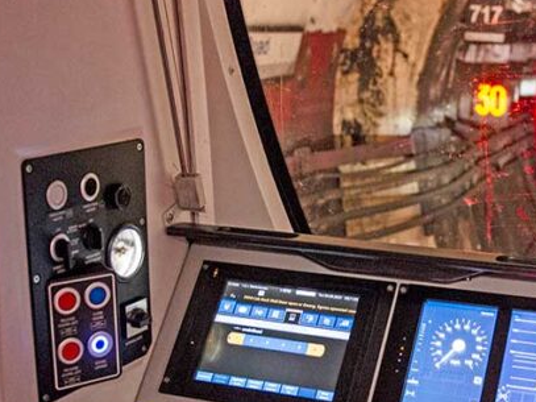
the touchscreen display at x=278, y=340 est. width (m)	0.2
depth at the display screen bezel at x=493, y=367 (m)	2.1
the touchscreen display at x=278, y=340 depth (from camera) (m)	2.2
